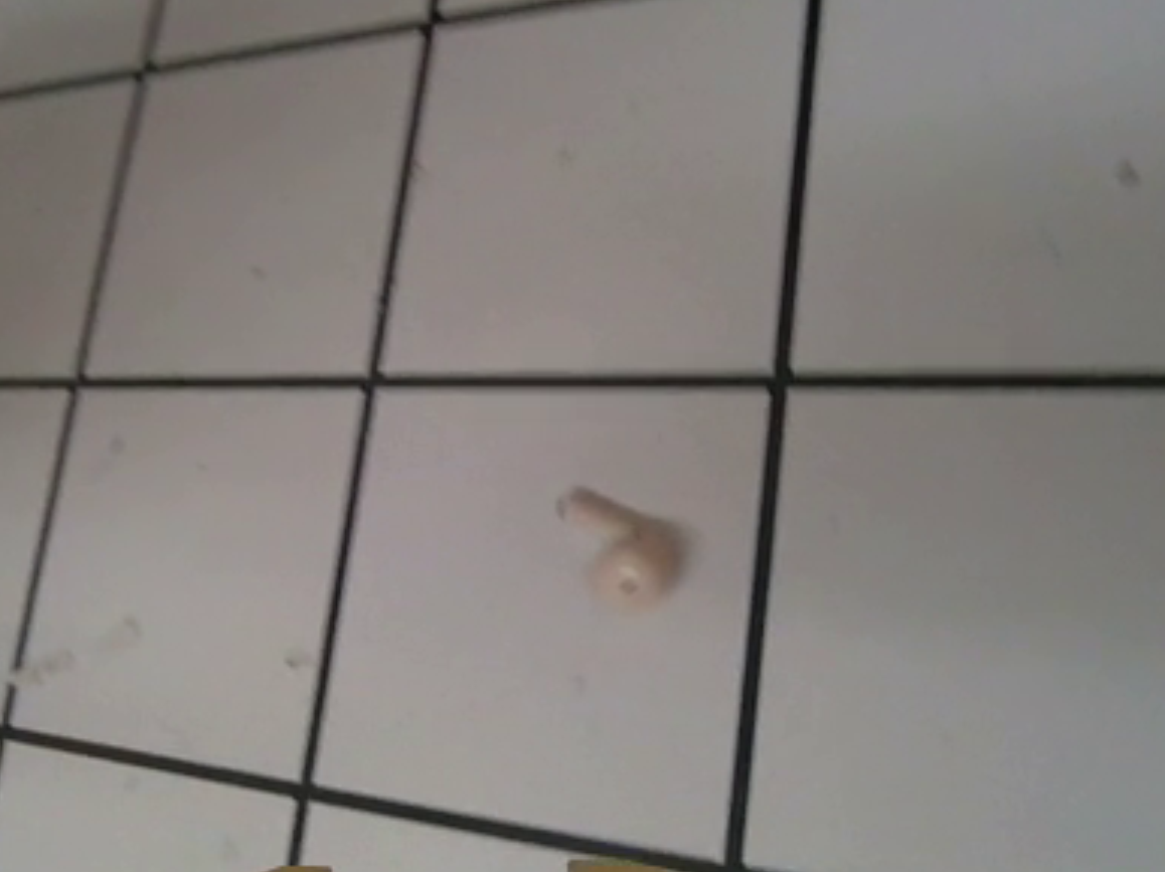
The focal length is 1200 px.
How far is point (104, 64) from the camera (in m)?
0.374
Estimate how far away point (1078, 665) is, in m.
0.212
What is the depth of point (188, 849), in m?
0.289
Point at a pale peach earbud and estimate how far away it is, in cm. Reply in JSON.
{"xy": [638, 568], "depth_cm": 25.0}
